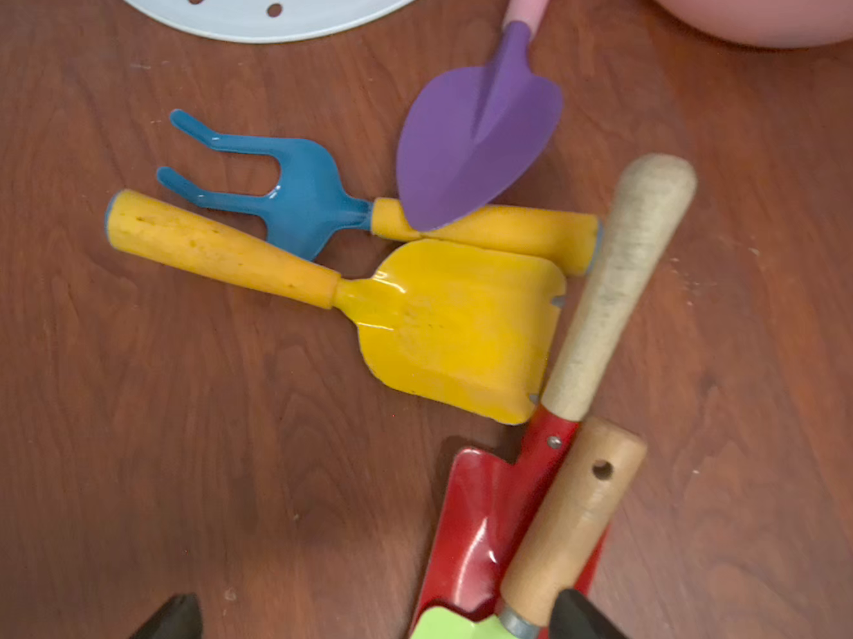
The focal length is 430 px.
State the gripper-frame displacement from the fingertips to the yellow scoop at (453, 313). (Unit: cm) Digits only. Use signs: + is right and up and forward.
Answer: [3.4, 1.8, 12.1]
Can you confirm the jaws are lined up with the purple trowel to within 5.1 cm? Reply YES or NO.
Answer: NO
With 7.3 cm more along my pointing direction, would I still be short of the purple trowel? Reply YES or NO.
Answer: YES
